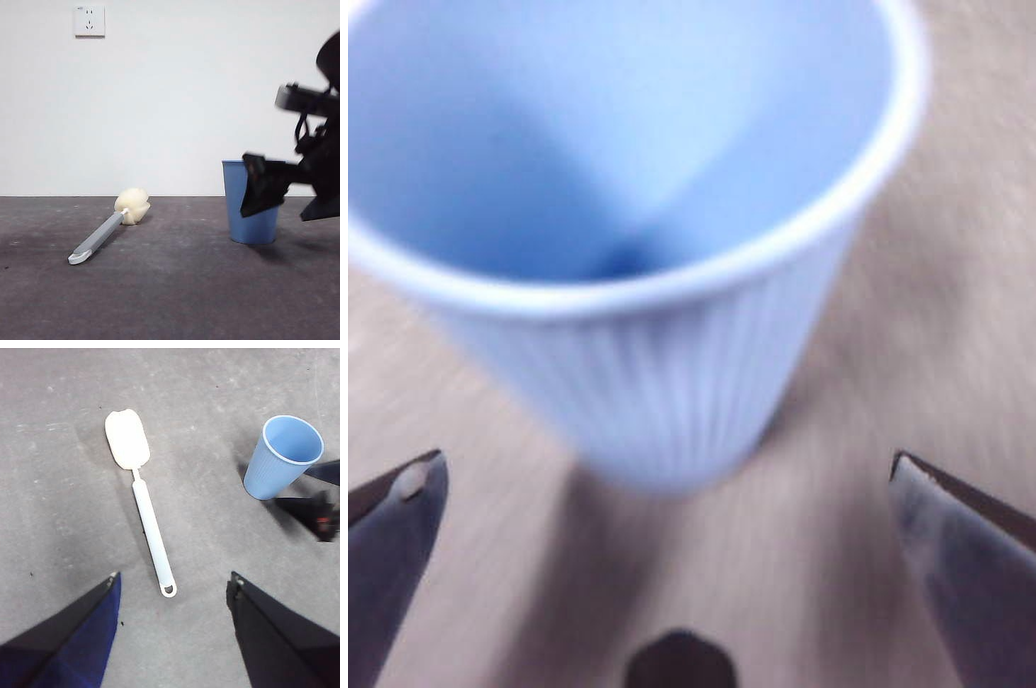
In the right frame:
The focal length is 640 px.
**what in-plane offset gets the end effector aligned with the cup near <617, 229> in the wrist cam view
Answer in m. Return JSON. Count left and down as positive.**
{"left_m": 0.012, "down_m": -0.044}

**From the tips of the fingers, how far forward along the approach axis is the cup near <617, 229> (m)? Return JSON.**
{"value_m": 0.027}

